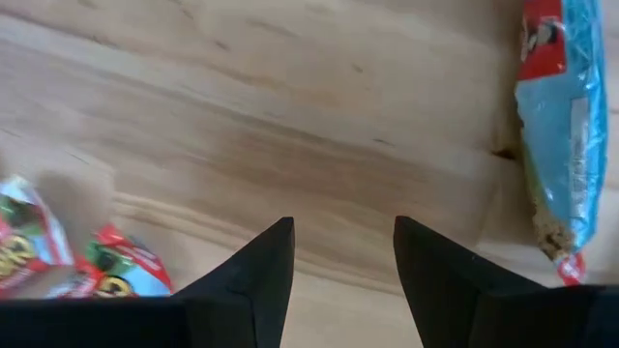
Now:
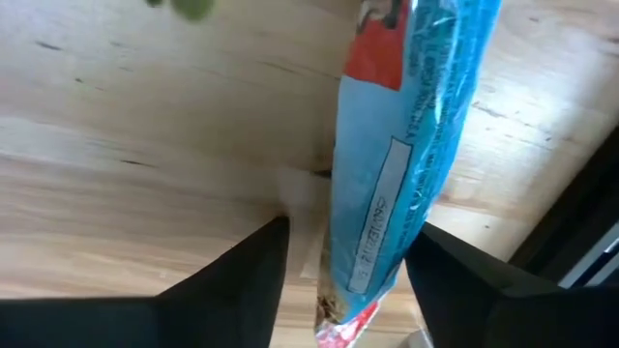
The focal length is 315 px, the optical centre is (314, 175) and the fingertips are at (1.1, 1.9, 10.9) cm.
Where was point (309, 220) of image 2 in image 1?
[487, 191]
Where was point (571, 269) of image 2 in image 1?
out of view
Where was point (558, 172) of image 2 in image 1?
out of view
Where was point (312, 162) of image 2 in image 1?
[490, 143]
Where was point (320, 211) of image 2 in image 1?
[494, 183]
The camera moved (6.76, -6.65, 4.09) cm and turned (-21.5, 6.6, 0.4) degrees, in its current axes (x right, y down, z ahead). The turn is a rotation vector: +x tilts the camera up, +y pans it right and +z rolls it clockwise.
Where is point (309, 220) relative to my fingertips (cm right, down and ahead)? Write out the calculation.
In image 1: (487, 191)
Lens distortion: small
Corrected for the turn = (487, 191) rotated by (21.5, -6.6, -0.4) degrees = (449, 70)
Disparity in y = 70 - 220 = -150 px
Pixels from centre = 70 - 175 = -105 px
Depth = (focal length * move down - pixels from centre * move ahead) / disparity = (315 * (-6.65) - (-105) * 4.09) / (-150) = (-2094.75 - (-429.45)) / (-150) = -1665.3 / (-150) = 11.1 cm
Right of the camera = (x - centre x) * depth / focal length = (309 - 314) * 11.1 / 315 = -0.2 cm
Down from the camera = (y - centre y) * depth / focal length = (220 - 175) * 11.1 / 315 = 1.6 cm
Offset = (right, down, depth) - fingertips = (-0.2, 1.6, 11.1) - (1.1, 1.9, 10.9) = (-1.3, -0.3, 0.2) cm
Is that point where the fingertips would close? yes
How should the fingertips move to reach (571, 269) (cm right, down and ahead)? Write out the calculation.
In image 1: out of view, so can't triangulate
Depth by eye: about 11.8 cm
Right of the camera: about 9.8 cm
Down from the camera: about 3.6 cm
Offset = (right, down, depth) - fingertips = (9.8, 3.6, 11.8) - (1.1, 1.9, 10.9) = (8.7, 1.7, 0.9) cm
Is that point where the fingertips would close? no
